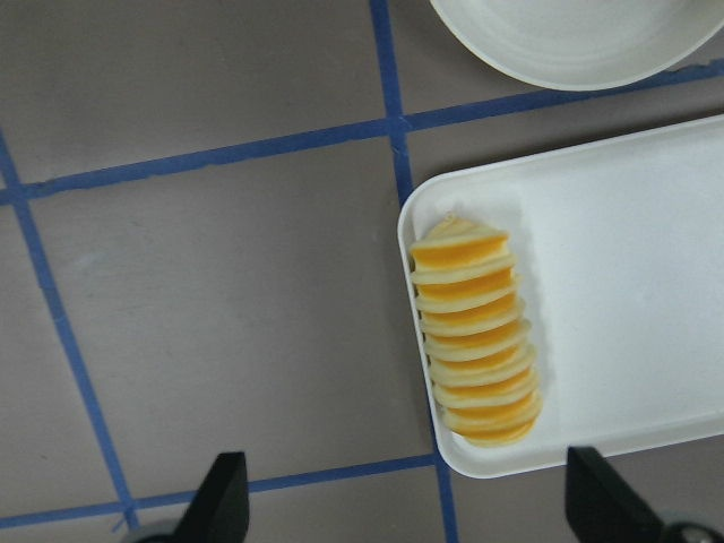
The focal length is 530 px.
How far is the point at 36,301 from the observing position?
345 millimetres

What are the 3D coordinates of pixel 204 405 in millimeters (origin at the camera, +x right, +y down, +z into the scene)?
(-112, 94, 369)

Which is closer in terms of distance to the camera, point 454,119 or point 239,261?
point 454,119

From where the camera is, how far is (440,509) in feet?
1.31

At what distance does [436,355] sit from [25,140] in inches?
11.04

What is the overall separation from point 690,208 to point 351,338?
0.760ft

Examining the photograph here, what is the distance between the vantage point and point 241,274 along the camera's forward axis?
341 mm

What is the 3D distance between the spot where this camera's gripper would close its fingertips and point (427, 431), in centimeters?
22.8

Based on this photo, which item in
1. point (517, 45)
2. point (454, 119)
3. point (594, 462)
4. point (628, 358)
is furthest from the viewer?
point (628, 358)

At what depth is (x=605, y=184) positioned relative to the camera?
1.066 feet

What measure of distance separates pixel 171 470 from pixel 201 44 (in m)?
0.29

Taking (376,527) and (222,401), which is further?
(376,527)

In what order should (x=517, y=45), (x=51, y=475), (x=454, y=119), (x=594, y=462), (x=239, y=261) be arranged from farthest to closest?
(x=51, y=475)
(x=239, y=261)
(x=454, y=119)
(x=517, y=45)
(x=594, y=462)

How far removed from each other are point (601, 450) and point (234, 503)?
12.81 inches

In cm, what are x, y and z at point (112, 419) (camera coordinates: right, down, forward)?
(-17.8, 10.5, 37.2)

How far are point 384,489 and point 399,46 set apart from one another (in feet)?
1.00

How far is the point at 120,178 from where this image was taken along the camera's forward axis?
0.32 meters

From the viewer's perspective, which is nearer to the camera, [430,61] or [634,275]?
[430,61]

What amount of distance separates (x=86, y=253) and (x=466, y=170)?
24.4 centimetres

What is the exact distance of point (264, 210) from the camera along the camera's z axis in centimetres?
32.9

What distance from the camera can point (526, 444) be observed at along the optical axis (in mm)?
380

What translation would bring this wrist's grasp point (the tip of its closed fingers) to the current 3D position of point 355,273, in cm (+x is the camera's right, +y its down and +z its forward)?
(-1.7, -5.7, 18.2)

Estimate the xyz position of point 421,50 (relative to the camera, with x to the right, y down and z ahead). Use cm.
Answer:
(3.3, -12.7, 30.2)

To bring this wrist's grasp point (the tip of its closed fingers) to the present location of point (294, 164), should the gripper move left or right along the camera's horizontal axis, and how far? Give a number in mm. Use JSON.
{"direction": "left", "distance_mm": 54}

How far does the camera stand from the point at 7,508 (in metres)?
0.40

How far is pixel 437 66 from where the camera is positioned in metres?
0.30

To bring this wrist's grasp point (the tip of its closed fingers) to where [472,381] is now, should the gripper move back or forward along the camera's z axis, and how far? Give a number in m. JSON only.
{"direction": "forward", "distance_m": 0.158}
